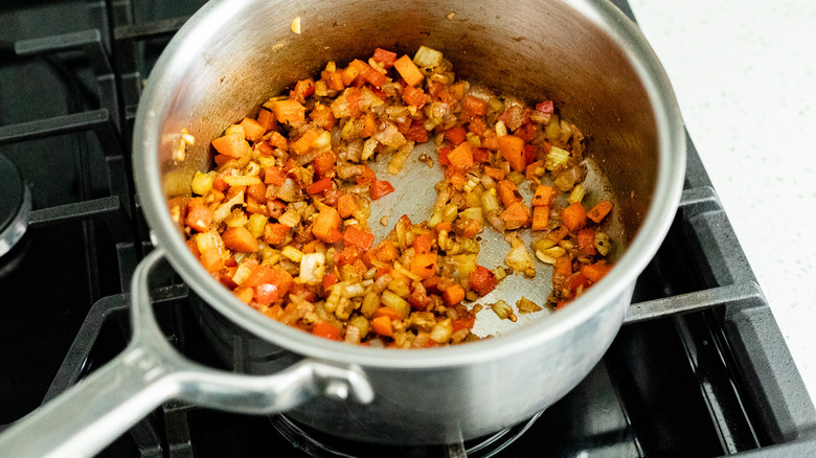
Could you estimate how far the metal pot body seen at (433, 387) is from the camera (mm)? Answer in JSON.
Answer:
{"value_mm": 471}
